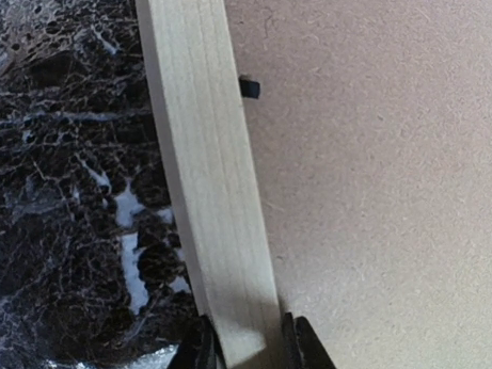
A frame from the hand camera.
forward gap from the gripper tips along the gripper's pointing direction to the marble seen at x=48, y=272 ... 0.5 cm
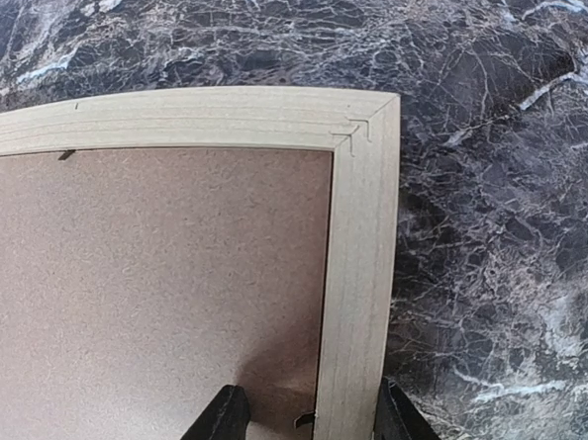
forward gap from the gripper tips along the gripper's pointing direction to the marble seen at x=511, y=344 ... 1.9 cm
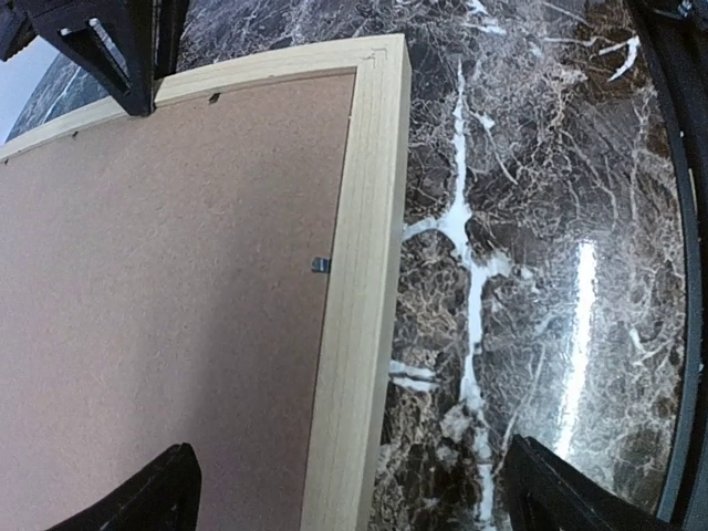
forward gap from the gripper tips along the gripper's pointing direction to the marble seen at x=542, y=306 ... 5.7 cm
